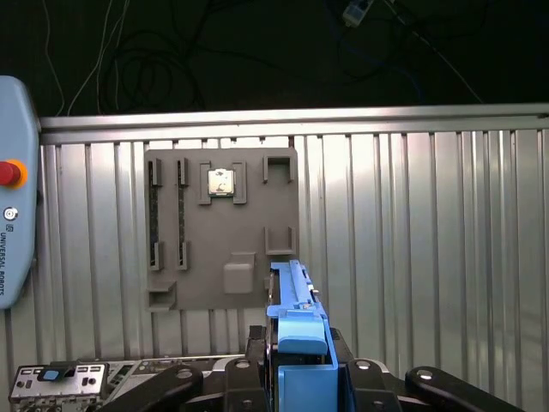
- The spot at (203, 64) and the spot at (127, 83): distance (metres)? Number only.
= 0.298
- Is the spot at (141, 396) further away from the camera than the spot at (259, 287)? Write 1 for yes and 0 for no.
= 0
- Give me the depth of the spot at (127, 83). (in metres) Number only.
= 1.278
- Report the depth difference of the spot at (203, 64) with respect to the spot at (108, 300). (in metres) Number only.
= 0.816
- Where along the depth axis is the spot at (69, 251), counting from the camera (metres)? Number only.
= 0.462
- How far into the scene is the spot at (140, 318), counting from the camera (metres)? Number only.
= 0.468
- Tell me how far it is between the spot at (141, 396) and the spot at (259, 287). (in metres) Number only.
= 0.380
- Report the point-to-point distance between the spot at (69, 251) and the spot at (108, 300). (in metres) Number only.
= 0.087
